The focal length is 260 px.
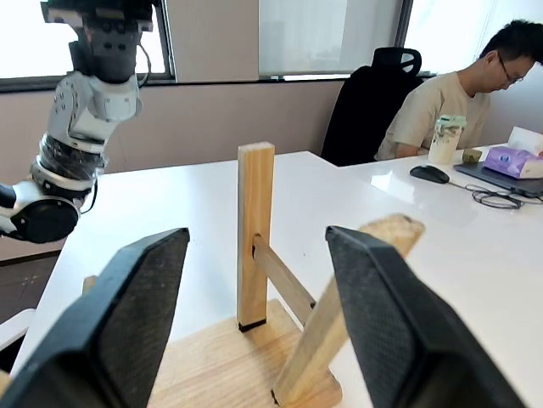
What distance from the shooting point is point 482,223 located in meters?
0.54

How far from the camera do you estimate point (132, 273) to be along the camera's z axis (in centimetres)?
6.6

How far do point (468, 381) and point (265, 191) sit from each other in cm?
20.0

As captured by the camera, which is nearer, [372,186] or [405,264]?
[405,264]

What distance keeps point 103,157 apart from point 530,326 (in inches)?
23.80

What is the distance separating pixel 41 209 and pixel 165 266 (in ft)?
1.13

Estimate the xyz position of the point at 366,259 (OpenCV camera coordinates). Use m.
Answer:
(0.027, 0.011, 0.071)

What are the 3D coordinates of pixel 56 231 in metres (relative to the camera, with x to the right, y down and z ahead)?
(-0.282, 0.018, 0.344)

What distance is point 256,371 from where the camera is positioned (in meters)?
0.27

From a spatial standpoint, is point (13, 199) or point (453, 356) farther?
point (13, 199)

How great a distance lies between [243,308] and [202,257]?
198 mm

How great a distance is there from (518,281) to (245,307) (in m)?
0.42

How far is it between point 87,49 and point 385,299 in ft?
1.12

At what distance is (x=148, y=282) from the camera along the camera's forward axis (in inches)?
2.83

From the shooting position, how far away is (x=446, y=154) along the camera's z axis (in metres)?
0.83

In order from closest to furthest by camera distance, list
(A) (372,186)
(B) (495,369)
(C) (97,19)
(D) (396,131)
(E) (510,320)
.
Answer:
1. (B) (495,369)
2. (C) (97,19)
3. (E) (510,320)
4. (A) (372,186)
5. (D) (396,131)

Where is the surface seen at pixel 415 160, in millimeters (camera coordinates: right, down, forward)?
(511, -200, 892)

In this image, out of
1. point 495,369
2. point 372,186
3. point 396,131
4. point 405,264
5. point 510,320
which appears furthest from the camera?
point 396,131

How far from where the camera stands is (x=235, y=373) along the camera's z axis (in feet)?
0.89

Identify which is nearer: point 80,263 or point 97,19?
point 97,19

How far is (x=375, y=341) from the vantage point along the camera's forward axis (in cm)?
6.7

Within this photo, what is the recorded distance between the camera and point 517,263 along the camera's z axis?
1.411ft

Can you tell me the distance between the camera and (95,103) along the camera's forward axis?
288mm
